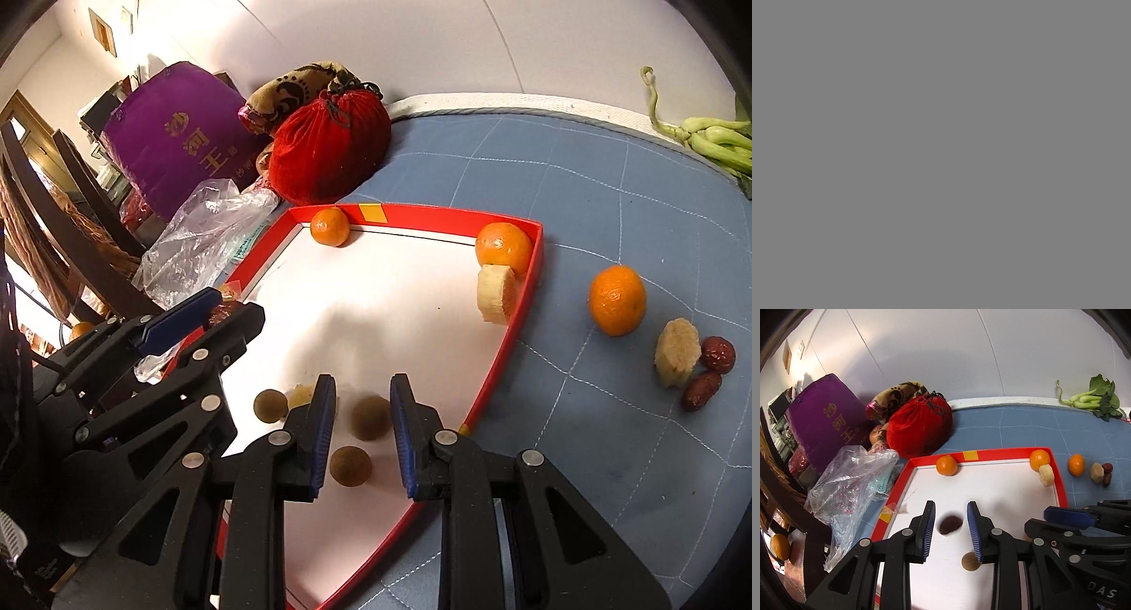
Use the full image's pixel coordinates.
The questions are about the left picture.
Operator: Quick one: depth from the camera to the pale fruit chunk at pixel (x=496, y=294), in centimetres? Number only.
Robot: 12.6
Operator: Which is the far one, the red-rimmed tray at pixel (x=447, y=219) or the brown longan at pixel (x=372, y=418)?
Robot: red-rimmed tray
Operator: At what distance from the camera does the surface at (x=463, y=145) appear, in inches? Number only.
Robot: 9.2
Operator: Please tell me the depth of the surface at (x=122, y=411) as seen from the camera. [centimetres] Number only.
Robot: 7.1
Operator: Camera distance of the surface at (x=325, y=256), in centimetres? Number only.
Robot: 25.9
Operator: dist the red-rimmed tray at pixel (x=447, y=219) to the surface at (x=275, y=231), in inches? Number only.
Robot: 7.7
